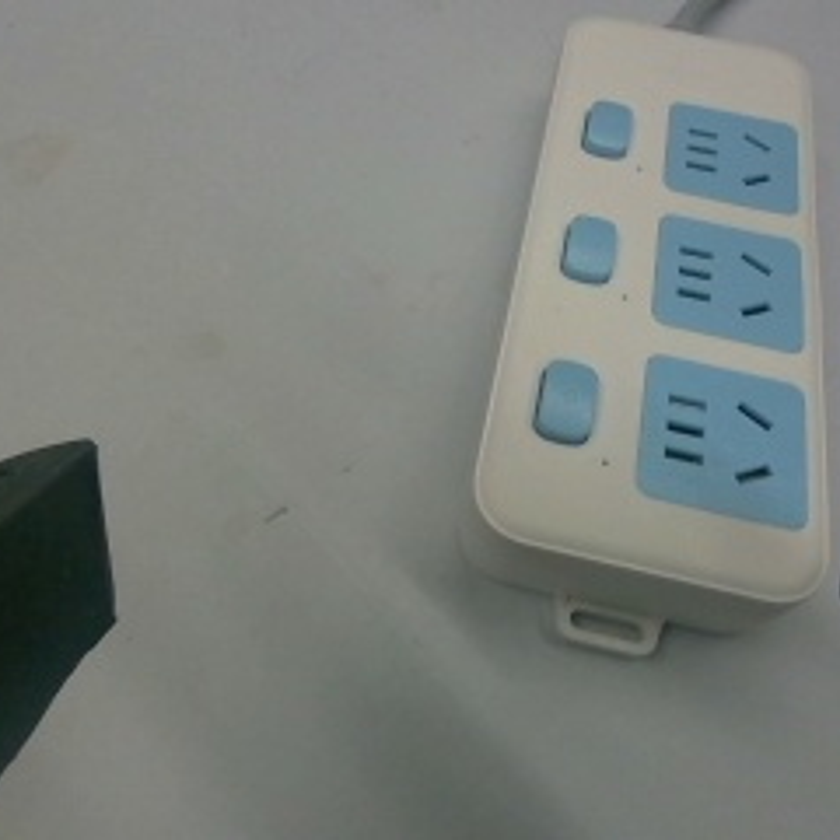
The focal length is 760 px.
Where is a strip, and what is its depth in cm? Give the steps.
Location: (645, 330)
Endpoints: (501, 335), (819, 322)
Size in the image = sqrt((819 - 501)**2 + (335 - 322)**2) = 318 px
True size ~ 7.3 cm
Distance from the camera = focal length * true size / size in the image = 760 * 7.3 / 318 = 17.4 cm
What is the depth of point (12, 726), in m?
0.074
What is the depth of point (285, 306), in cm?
20.3
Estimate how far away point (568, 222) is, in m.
0.183
